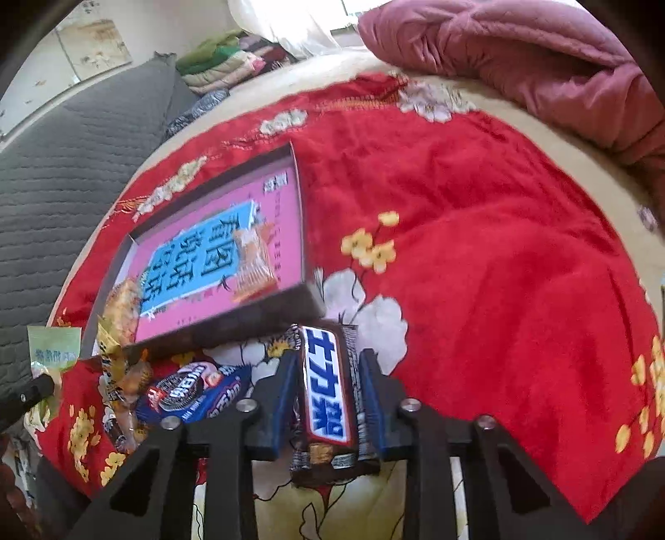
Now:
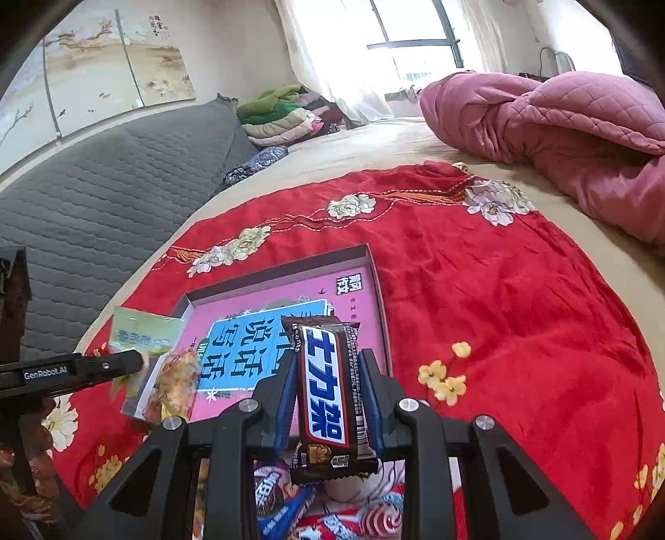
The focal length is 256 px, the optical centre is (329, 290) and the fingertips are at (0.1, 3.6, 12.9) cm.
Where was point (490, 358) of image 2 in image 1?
[424, 226]
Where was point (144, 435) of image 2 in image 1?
[101, 376]
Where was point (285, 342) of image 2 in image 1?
[214, 245]
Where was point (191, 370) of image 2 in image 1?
[131, 295]
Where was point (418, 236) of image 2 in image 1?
[345, 131]
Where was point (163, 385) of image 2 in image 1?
[108, 316]
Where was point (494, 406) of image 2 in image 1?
[430, 271]
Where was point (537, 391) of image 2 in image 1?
[483, 254]
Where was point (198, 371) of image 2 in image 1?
[139, 296]
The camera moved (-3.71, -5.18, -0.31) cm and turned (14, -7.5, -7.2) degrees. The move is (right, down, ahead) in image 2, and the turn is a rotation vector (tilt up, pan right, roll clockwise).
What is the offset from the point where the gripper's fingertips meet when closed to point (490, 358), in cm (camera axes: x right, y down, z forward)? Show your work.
Match in image 1: (424, 226)
Lens distortion: too large to triangulate
Depth by eye ~ 18.1 cm
Right of the camera ~ 13.7 cm
Down from the camera ~ 5.8 cm
From the fingertips = (right, down, depth) - fingertips = (13.7, 5.8, 18.1) - (0.1, 3.6, 12.9) = (13.6, 2.2, 5.2) cm
Is that point where the fingertips would close? no
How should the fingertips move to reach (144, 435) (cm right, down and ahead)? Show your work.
Match in image 1: (101, 376)
Lens distortion: too large to triangulate
Depth by eye ~ 19.7 cm
Right of the camera ~ -21.2 cm
Down from the camera ~ 16.6 cm
From the fingertips = (right, down, depth) - fingertips = (-21.2, 16.6, 19.7) - (0.1, 3.6, 12.9) = (-21.3, 13.0, 6.8) cm
Is that point where the fingertips would close? no
